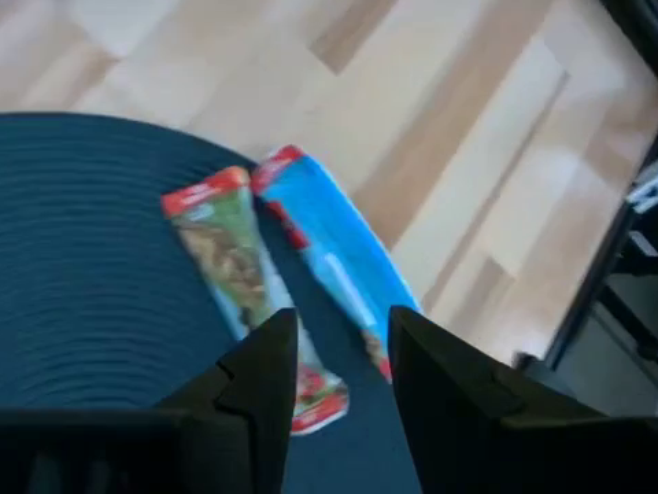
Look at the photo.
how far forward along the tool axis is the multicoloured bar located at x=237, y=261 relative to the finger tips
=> Close to 4.0 inches.
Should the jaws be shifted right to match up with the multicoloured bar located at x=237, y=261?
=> No.
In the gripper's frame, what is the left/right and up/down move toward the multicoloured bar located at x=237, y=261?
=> It's 1.7 inches to the left and 0.9 inches down.
